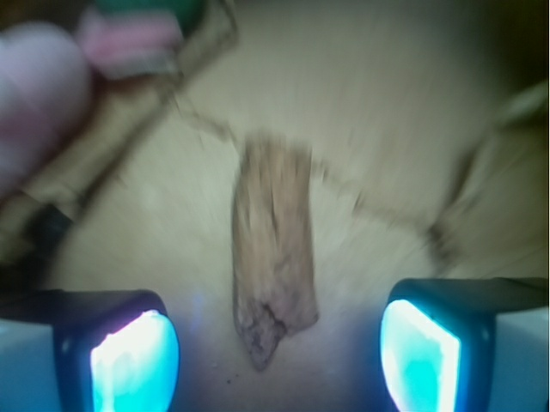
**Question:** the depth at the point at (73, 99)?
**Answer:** 8.1 cm.

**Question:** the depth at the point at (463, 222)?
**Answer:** 8.3 cm.

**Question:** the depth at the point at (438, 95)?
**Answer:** 9.8 cm.

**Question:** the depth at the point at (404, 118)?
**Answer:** 9.6 cm.

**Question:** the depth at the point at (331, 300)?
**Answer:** 8.0 cm.

